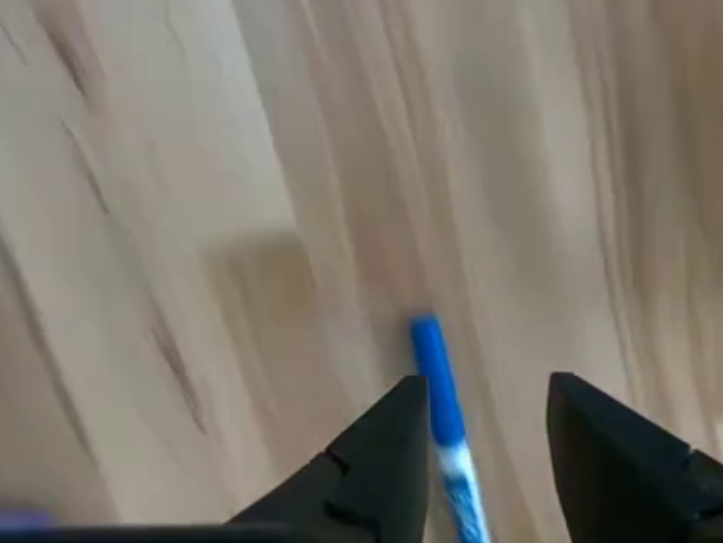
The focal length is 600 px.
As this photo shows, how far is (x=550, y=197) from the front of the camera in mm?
202

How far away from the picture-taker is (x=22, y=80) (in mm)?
196

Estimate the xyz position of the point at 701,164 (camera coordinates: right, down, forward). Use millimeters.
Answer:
(122, -39, 201)

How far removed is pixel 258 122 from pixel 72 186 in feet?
0.202

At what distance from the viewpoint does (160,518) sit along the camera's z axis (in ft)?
0.710

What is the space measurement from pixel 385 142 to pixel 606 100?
0.078 meters

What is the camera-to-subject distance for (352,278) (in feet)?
0.675

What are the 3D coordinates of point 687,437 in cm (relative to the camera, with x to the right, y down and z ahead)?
(12.7, 6.5, 21.5)

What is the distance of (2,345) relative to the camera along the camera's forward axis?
20.7cm

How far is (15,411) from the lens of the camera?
0.690 ft

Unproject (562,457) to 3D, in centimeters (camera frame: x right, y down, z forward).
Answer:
(3.2, 2.9, 9.0)

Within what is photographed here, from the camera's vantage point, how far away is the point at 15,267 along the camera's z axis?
0.204 meters

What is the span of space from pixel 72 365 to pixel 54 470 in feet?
0.124

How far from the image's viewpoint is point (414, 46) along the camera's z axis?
19.5 centimetres

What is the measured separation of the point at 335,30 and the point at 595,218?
10.8cm

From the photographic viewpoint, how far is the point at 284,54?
19.6cm

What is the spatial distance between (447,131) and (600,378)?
0.347 ft

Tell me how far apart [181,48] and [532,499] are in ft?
0.651
